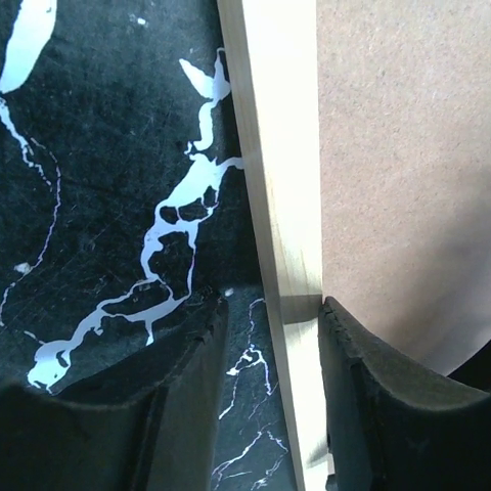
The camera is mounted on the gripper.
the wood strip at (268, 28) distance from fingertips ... 8.5 cm
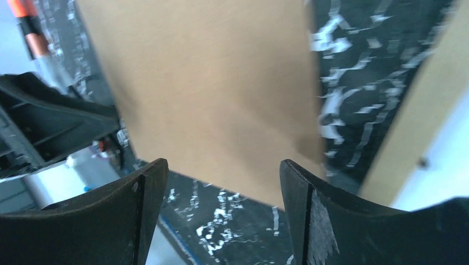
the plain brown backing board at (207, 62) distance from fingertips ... 8.4 cm
